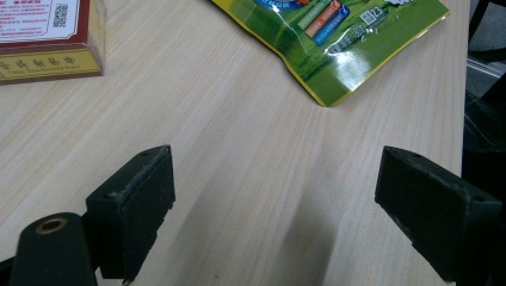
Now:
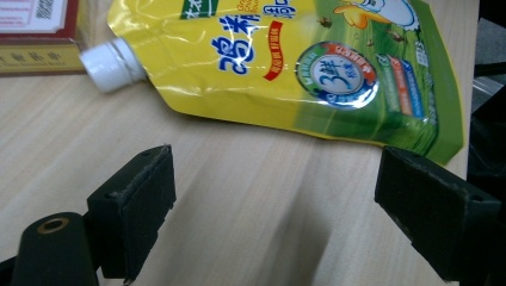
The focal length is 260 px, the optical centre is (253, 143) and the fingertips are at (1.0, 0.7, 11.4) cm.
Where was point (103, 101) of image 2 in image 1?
[110, 100]
